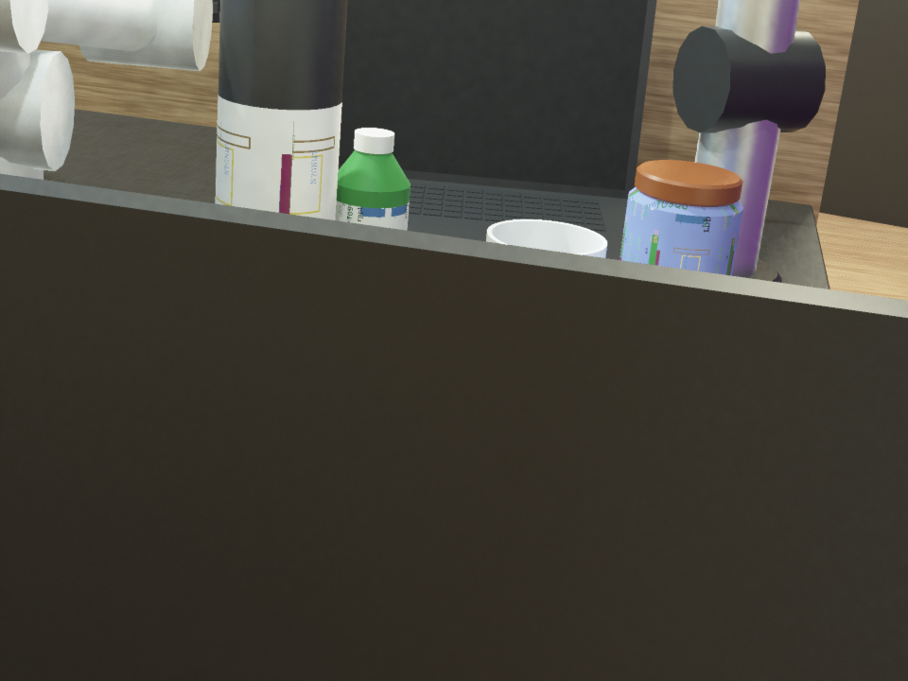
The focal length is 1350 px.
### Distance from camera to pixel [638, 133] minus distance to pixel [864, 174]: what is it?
-2.90 meters

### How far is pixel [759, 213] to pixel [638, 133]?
0.32 meters

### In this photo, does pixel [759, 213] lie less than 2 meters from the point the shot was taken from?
yes

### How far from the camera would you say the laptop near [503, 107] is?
1.34 meters

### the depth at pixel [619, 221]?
1.28 meters

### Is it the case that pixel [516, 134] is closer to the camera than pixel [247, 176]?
no

